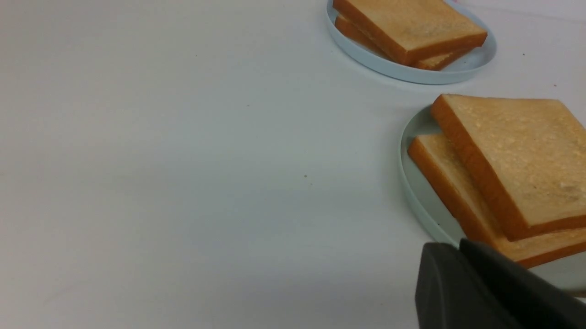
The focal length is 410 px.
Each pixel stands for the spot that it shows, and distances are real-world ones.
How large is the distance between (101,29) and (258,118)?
7.06 inches

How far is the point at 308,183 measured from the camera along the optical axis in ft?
0.955

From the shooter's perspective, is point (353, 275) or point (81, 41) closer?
point (353, 275)

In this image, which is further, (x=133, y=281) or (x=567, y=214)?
(x=567, y=214)

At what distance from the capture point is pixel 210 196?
0.888 ft

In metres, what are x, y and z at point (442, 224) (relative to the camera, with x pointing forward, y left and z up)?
(0.281, -0.100, -0.037)

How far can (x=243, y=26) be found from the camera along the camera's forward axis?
1.387 feet

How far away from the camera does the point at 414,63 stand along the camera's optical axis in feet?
1.265

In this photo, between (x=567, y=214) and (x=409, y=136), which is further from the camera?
(x=409, y=136)

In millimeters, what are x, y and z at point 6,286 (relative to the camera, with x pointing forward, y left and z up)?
(212, 148, -60)

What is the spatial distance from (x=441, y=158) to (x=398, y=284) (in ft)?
0.337

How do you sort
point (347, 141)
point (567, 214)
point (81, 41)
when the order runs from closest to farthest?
point (567, 214) → point (347, 141) → point (81, 41)

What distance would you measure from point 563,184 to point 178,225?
24.5 centimetres

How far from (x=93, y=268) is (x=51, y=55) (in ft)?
0.694

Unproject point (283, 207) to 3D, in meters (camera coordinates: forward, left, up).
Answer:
(0.274, 0.008, -0.025)

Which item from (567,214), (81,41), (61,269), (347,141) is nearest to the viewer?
(61,269)

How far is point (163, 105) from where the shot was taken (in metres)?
0.324

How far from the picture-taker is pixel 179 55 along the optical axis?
1.219ft

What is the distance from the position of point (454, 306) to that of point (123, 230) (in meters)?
0.206

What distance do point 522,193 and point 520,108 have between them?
0.306 ft

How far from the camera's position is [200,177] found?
0.280 metres

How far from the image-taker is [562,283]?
0.263 metres

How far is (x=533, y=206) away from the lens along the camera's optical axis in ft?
0.805
